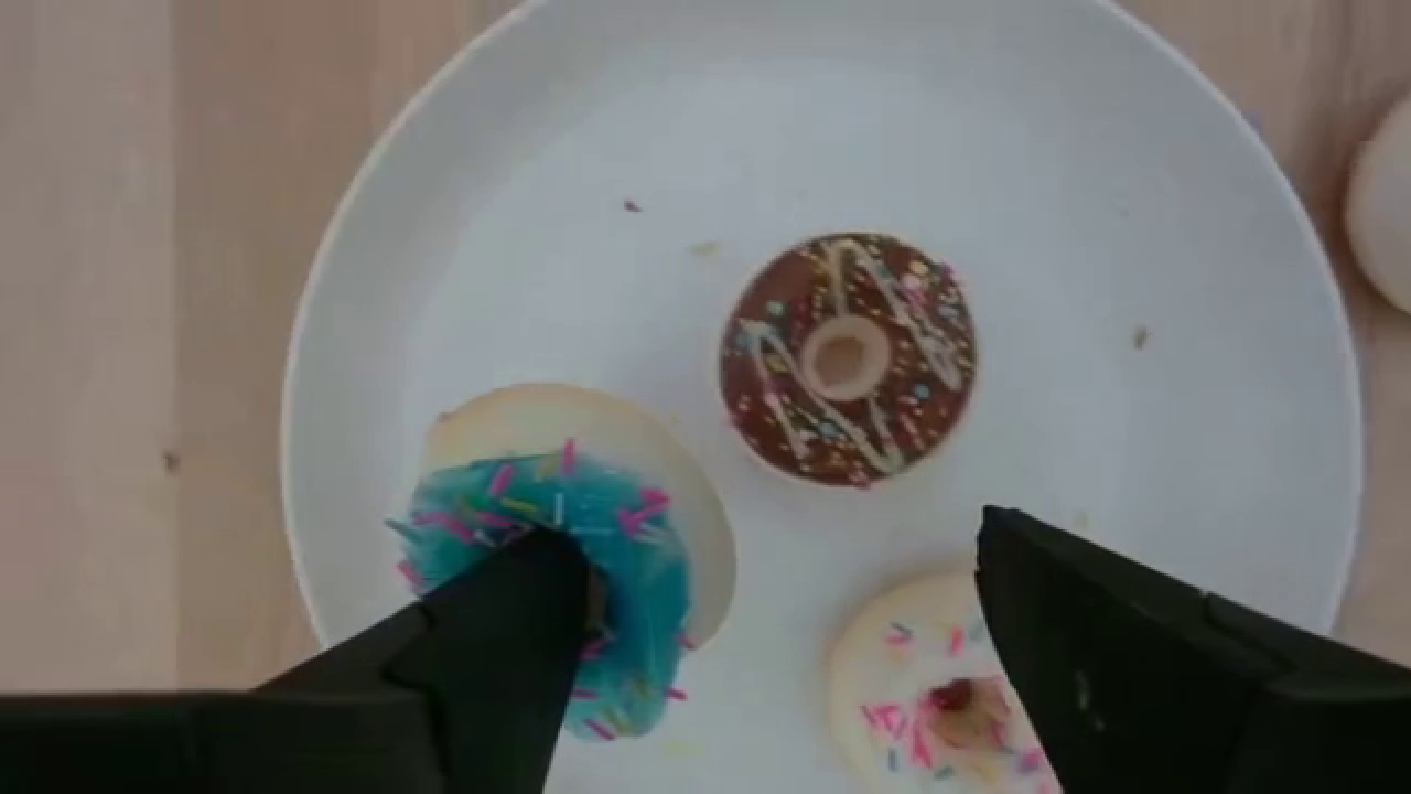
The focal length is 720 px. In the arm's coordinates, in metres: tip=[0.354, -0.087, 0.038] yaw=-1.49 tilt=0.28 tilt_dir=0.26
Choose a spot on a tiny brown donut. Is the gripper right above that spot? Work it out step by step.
Tiny brown donut: pixel (849, 329)
Going straight down, the gripper lands at: (770, 483)
Error right in the image: about 0.014 m
Error up in the image: about 0.031 m
Image right, in the arm's axes = (cos(yaw), sin(yaw)) = (cos(-1.49), sin(-1.49)) = (0.081, -0.997)
Image up, in the arm's axes = (-sin(yaw), cos(yaw)) = (0.997, 0.081)
Move = error right * image right + error up * image up = 0.014 * (0.081, -0.997) + 0.031 * (0.997, 0.081) = (0.032, -0.011) m
Target = tip + move = (0.354, -0.087) + (0.032, -0.011) = (0.386, -0.098) m
Length of the move = sqrt(0.032^2 + (-0.011)^2) = 0.034 m
Lined up (within 0.02 m)? 0.034 >= 0.02, so no
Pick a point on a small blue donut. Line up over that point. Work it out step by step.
Small blue donut: pixel (565, 492)
Going straight down, the gripper lands at: (770, 483)
Error right in the image: about -0.027 m
Error up in the image: about 0.010 m
Image right, in the arm's axes = (cos(yaw), sin(yaw)) = (cos(-1.49), sin(-1.49)) = (0.081, -0.997)
Image up, in the arm's axes = (-sin(yaw), cos(yaw)) = (0.997, 0.081)
Move = error right * image right + error up * image up = -0.027 * (0.081, -0.997) + 0.010 * (0.997, 0.081) = (0.008, 0.028) m
Target = tip + move = (0.354, -0.087) + (0.008, 0.028) = (0.362, -0.059) m
Length of the move = sqrt(0.008^2 + 0.028^2) = 0.029 m
Lined up to begin with (within 0.02 m)? 0.029 >= 0.02, so no
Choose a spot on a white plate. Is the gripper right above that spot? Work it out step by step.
White plate: pixel (993, 129)
Going straight down, the gripper lands at: (770, 483)
Error right in the image: about 0.042 m
Error up in the image: about 0.069 m
Image right, in the arm's axes = (cos(yaw), sin(yaw)) = (cos(-1.49), sin(-1.49)) = (0.081, -0.997)
Image up, in the arm's axes = (-sin(yaw), cos(yaw)) = (0.997, 0.081)
Move = error right * image right + error up * image up = 0.042 * (0.081, -0.997) + 0.069 * (0.997, 0.081) = (0.072, -0.036) m
Target = tip + move = (0.354, -0.087) + (0.072, -0.036) = (0.426, -0.123) m
Length of the move = sqrt(0.072^2 + (-0.036)^2) = 0.080 m
Lined up (within 0.02 m)? 0.080 >= 0.02, so no
